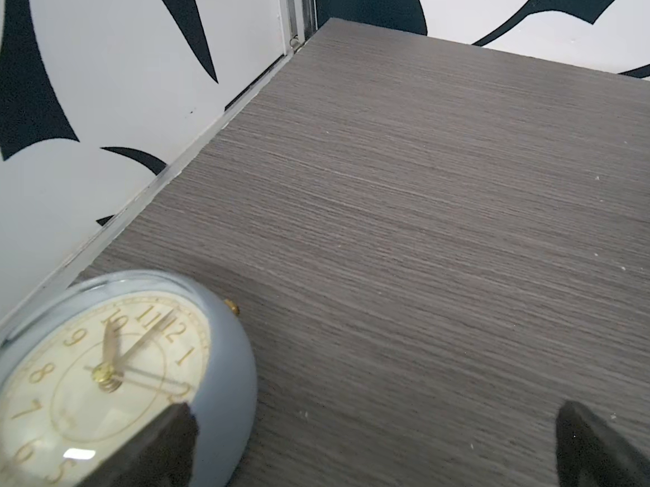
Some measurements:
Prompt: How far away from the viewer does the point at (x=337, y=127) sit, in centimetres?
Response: 29.1

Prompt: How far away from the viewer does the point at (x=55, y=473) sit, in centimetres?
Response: 11.9

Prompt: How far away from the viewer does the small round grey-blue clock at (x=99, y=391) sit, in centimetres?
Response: 13.3

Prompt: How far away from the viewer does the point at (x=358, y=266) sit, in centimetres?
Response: 21.2

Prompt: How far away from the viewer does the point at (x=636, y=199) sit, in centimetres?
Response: 22.6

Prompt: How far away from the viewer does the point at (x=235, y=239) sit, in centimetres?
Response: 23.0

